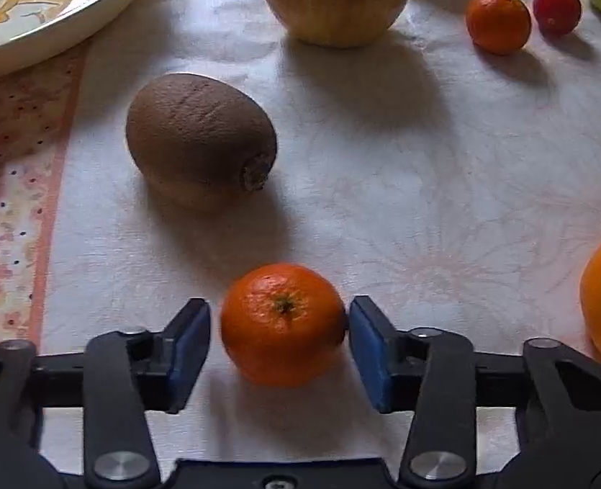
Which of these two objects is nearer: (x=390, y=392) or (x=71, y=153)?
(x=390, y=392)

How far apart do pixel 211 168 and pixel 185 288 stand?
1.69 inches

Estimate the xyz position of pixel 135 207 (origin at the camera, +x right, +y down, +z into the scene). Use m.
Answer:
(-0.064, -0.014, 0.202)

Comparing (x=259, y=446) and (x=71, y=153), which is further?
(x=71, y=153)

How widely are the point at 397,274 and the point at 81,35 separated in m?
0.186

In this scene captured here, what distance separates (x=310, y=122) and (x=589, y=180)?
132 mm

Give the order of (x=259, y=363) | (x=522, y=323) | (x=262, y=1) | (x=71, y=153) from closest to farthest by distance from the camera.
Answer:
1. (x=259, y=363)
2. (x=522, y=323)
3. (x=71, y=153)
4. (x=262, y=1)

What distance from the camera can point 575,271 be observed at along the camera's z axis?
19.5cm

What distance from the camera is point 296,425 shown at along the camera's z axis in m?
0.162

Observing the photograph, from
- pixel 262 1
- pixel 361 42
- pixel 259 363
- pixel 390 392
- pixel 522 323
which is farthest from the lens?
pixel 262 1

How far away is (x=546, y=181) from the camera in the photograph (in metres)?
0.219

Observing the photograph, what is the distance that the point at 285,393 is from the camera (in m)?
0.167

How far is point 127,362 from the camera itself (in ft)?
0.307

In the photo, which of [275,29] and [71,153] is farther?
[275,29]

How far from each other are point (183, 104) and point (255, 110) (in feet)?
0.087

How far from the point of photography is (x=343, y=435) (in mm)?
161

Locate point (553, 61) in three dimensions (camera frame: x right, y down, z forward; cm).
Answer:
(14.3, -9.9, 26.4)

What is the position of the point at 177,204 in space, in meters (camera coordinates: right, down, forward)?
(-0.047, -0.015, 0.203)

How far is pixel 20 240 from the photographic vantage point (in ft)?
0.627

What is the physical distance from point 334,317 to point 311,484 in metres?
0.085

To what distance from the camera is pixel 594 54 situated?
27.1 centimetres

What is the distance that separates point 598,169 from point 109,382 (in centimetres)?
22.9

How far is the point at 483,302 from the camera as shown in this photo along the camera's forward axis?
186 mm
